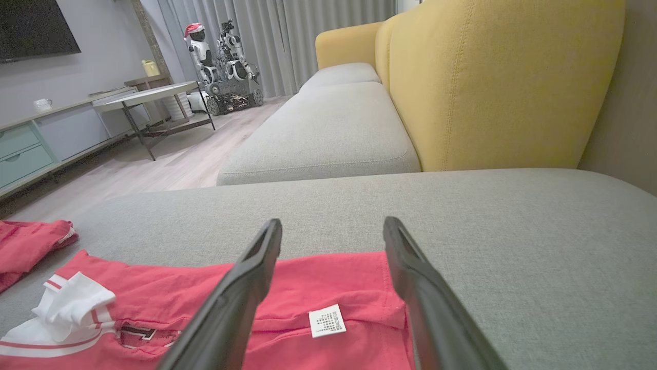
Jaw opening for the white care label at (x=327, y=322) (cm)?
Best guess: 2.6 centimetres.
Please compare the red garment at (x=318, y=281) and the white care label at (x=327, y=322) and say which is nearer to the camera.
The white care label is closest.
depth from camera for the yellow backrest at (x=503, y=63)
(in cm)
It's roughly 42.8 centimetres from the lens.
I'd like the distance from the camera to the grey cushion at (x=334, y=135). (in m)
The grey cushion at (x=334, y=135) sits about 0.713 metres away.
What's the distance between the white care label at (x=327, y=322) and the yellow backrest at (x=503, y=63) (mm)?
511 millimetres
